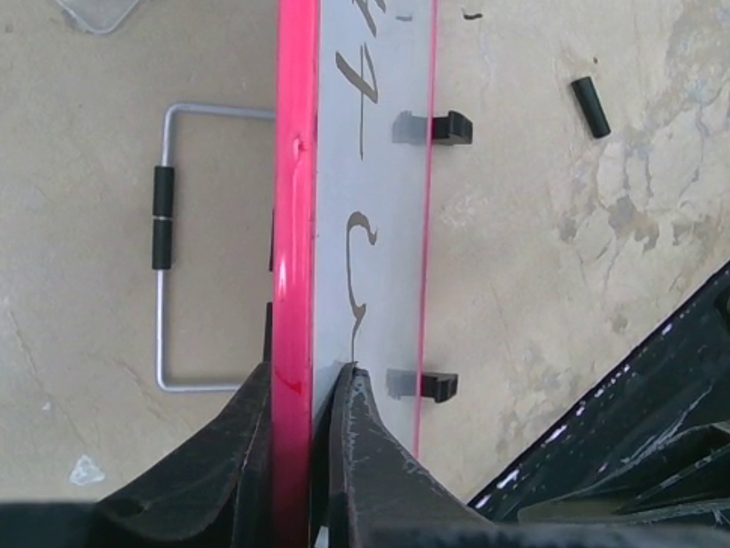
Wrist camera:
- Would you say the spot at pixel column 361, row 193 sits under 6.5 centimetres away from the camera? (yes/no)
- no
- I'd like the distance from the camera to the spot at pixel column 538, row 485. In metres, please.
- about 0.440 metres
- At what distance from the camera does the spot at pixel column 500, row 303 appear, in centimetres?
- about 41.9 centimetres
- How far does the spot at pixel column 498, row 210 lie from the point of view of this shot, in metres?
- about 0.411 metres
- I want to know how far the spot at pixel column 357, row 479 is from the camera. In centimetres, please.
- about 8.4 centimetres
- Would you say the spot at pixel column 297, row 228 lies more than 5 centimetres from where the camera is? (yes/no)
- yes
